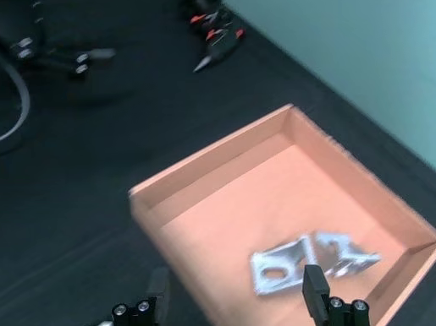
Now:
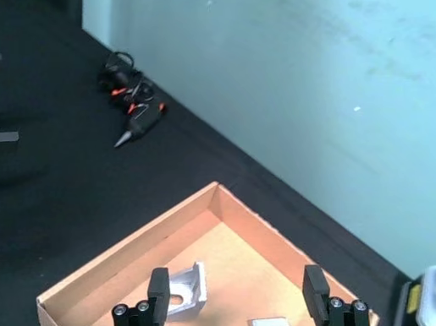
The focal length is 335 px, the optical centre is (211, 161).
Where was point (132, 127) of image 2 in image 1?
[210, 53]
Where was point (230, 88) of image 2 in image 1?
[313, 16]
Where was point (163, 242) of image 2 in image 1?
[236, 159]
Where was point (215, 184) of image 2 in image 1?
[289, 107]
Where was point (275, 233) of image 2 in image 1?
[346, 156]
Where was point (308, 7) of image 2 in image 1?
out of view
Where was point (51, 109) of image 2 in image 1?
[136, 36]
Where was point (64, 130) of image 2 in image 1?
[149, 55]
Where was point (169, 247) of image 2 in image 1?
[241, 163]
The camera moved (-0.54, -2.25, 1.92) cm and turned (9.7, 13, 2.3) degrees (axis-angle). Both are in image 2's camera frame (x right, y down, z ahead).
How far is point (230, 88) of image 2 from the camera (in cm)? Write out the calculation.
Match in image 1: (313, 16)
Lens distortion: small
With the camera's turn undone = (313, 16) rotated by (-9.7, -13, -2.3) degrees = (226, 81)
Disparity in y = 81 - 88 = -7 px, too small to triangulate
Depth: about 80.7 cm
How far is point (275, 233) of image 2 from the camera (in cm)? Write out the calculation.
Match in image 1: (346, 156)
Lens distortion: small
With the camera's turn undone = (346, 156) rotated by (-9.7, -13, -2.3) degrees = (265, 208)
Disparity in y = 208 - 233 = -25 px
Pixels from centre = 208 - 161 = 47 px
Depth = (focal length * move down - pixels from centre * move ahead) / disparity = (335 * (-2.25) - 47 * 1.92) / (-25) = (-753.75 - 90.24) / (-25) = -843.99 / (-25) = 33.8 cm
